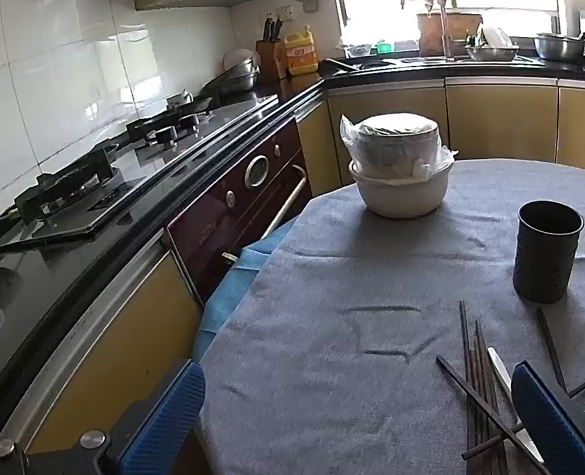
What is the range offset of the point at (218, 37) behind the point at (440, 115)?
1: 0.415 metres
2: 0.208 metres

1: 0.415 metres

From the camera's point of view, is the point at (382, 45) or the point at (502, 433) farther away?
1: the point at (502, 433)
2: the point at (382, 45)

2: the point at (382, 45)

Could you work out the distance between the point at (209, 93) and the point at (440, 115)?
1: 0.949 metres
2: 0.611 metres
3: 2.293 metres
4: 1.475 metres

1: 0.949 metres

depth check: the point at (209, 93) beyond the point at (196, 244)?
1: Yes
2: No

1: Yes

